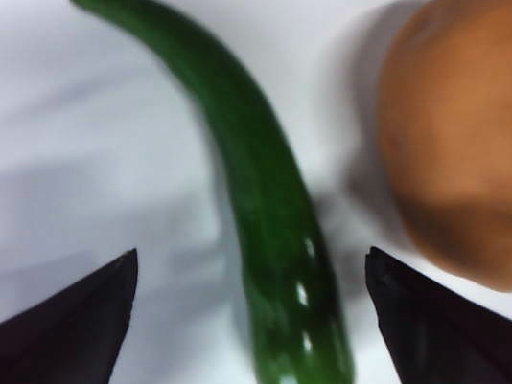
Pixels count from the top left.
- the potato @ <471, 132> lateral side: Right
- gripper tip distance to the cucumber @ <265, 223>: 0.5 in
